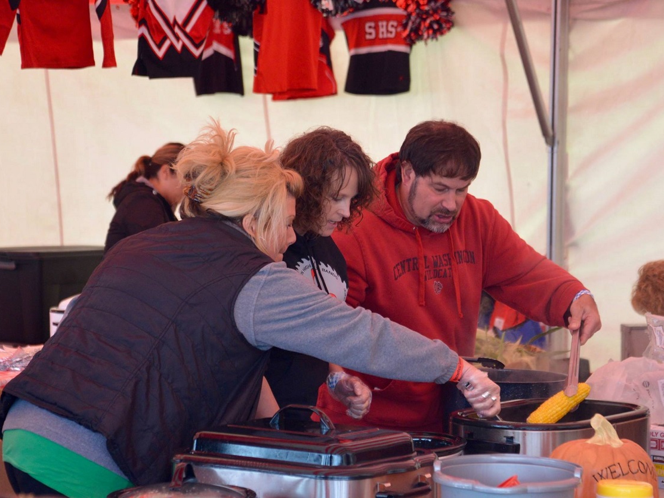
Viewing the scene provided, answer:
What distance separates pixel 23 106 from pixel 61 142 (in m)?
0.33

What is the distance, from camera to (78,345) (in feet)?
10.5

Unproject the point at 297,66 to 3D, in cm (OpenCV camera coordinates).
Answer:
(-17, -90, 813)

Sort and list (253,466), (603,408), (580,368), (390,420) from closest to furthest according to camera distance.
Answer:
(253,466)
(603,408)
(390,420)
(580,368)

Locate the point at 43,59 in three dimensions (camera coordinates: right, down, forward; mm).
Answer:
(-1304, -857, 7484)

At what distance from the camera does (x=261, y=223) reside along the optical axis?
11.0 feet

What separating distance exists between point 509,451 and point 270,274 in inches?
24.5

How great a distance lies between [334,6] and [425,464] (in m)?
5.56

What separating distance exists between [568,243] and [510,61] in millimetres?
950

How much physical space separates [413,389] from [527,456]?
190 centimetres

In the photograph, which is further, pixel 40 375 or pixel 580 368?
pixel 580 368

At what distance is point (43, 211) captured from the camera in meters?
10.2

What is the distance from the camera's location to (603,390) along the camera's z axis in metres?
4.24

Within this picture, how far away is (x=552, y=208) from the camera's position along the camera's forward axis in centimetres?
810

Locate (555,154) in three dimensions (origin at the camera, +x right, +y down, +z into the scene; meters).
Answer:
(1.08, -0.46, 8.03)

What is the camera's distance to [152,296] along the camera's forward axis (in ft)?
10.4

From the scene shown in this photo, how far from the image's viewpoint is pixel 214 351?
124 inches

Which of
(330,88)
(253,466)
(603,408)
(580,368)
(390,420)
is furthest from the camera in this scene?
(330,88)

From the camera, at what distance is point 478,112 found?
8483 millimetres

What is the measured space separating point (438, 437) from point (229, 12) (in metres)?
5.04

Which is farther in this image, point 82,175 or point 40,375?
point 82,175

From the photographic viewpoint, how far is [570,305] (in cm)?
499

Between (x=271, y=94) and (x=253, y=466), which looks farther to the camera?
(x=271, y=94)
